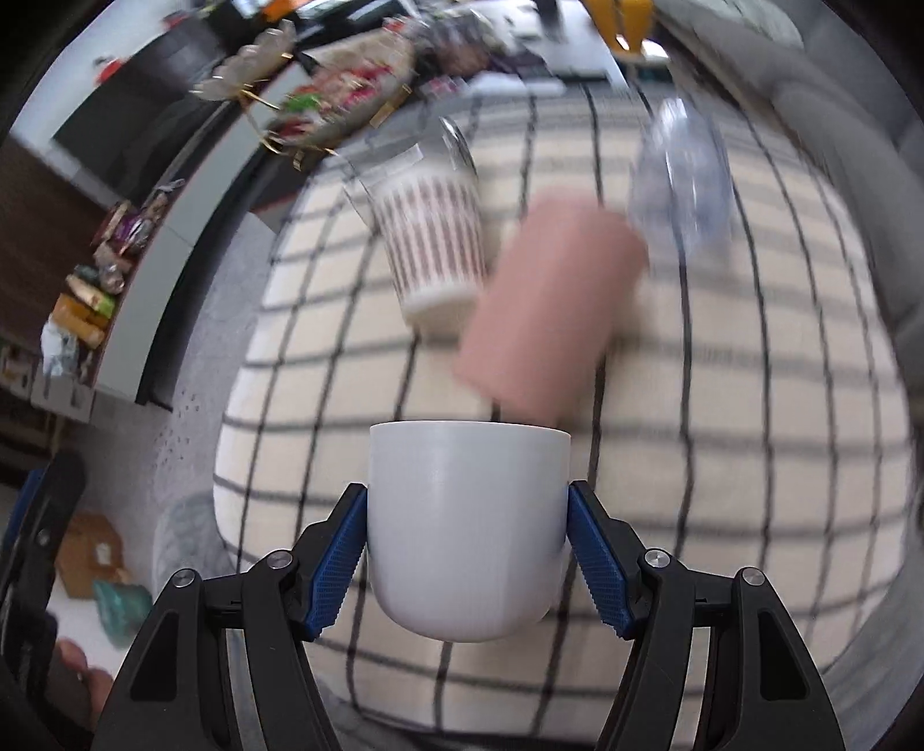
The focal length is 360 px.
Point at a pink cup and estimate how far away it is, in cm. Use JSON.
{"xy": [549, 294], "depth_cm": 14.4}
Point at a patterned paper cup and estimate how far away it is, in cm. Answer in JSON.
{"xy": [432, 242], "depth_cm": 17.6}
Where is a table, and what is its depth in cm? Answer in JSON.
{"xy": [750, 463], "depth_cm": 15.1}
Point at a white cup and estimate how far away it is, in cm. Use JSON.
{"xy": [466, 531], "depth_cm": 8.6}
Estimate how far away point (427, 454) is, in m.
0.089
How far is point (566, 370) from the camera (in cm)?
14.9
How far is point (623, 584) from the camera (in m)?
0.066
